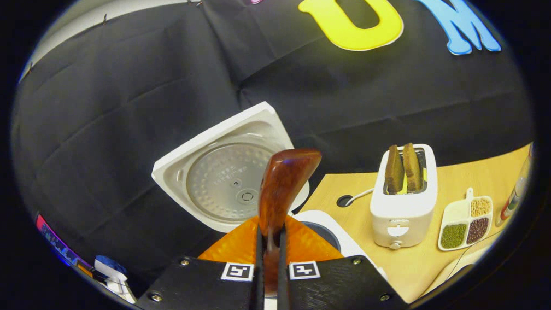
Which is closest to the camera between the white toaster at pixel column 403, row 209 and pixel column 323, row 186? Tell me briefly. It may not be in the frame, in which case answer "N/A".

Pretty sure it's the white toaster at pixel column 403, row 209.

